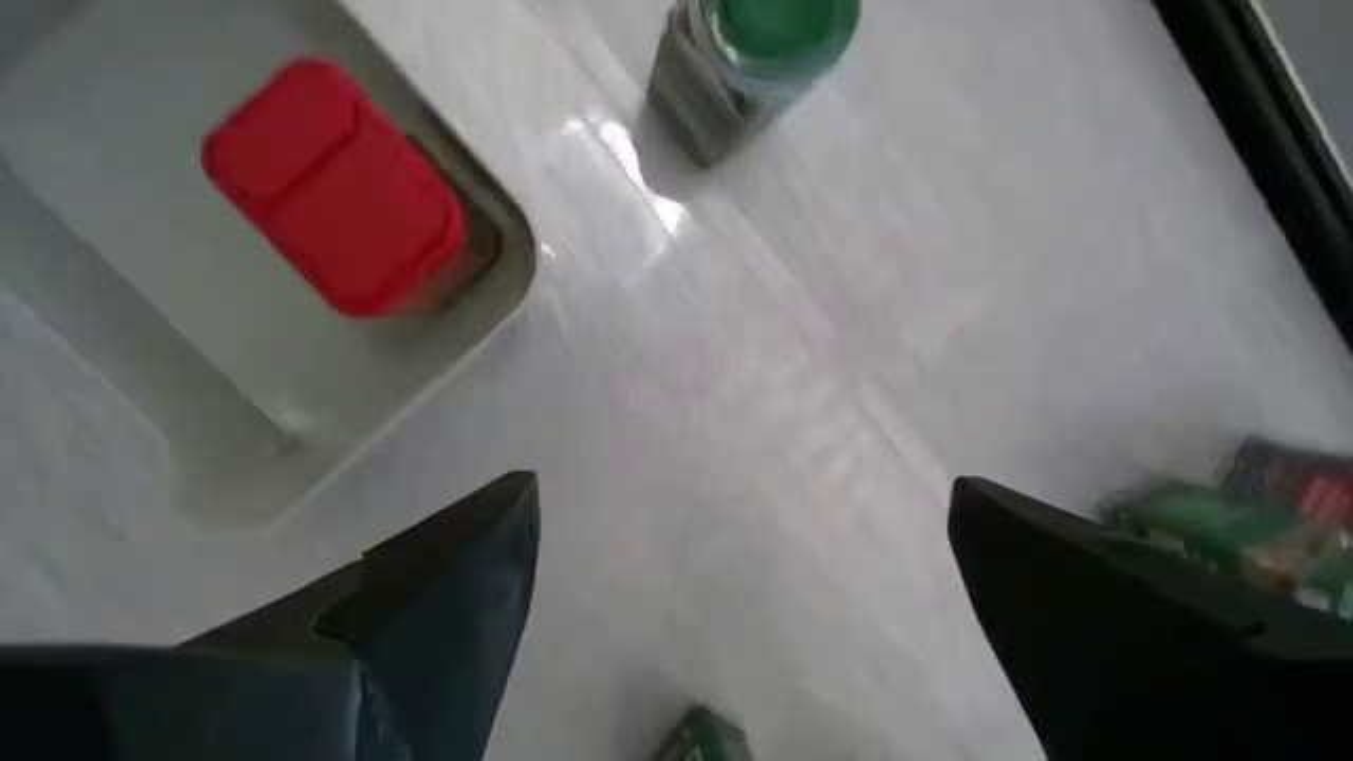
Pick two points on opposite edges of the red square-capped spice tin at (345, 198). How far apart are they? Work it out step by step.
True span ≈ 4.6 cm
Edge pixels: (284, 257), (405, 142)
Apparent span = √((405 − 284)² + (257 − 142)²) = 167 px
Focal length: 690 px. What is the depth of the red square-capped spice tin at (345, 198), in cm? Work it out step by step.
Depth = focal length × true span / apparent span = 690 × 4.6 / 167 = 19.0 cm
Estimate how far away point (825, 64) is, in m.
0.186
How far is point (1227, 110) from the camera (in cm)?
31.6
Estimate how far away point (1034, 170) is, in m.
0.313
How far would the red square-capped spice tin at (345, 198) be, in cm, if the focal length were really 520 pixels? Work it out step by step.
Depth = focal length × true span / apparent span = 520 × 4.6 / 167 = 14.3 cm
